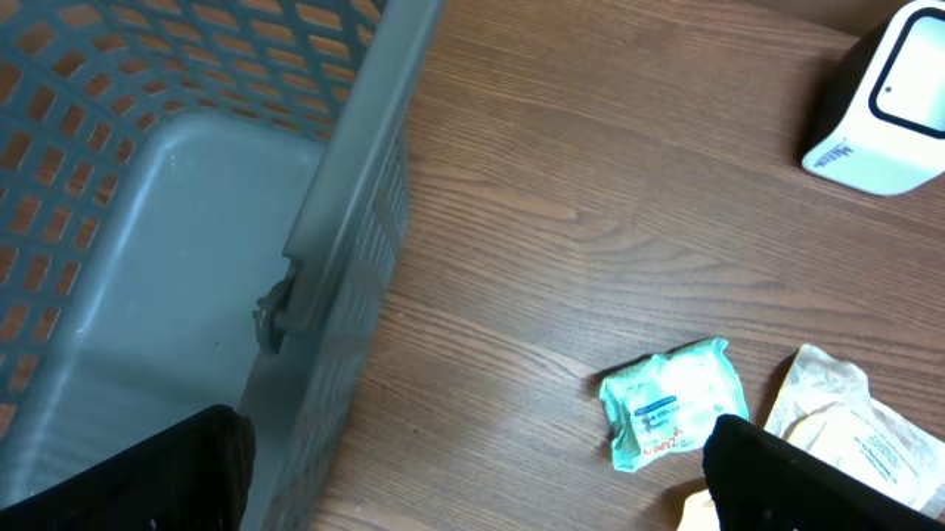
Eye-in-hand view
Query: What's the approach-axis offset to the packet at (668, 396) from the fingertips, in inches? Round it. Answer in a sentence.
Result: In the pointing direction, the distance still to close between the jaws and the packet at (668, 396) is 8 in.
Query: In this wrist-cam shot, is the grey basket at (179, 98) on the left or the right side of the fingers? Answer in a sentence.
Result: The grey basket at (179, 98) lies to the gripper's left.
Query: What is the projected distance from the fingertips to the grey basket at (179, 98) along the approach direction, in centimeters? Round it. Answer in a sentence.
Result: The remaining forward travel before the fingers are even with the grey basket at (179, 98) is 33 cm.
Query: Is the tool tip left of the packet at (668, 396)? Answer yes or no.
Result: Yes
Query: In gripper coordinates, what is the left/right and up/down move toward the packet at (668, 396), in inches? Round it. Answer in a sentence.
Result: Aligning the claw with the packet at (668, 396) in the gripper's frame takes 6 in to the right and 7 in down.
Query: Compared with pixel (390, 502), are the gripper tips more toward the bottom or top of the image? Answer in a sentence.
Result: The gripper tips are nearer the top of the image than pixel (390, 502).
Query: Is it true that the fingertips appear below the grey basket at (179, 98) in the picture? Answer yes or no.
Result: Yes.
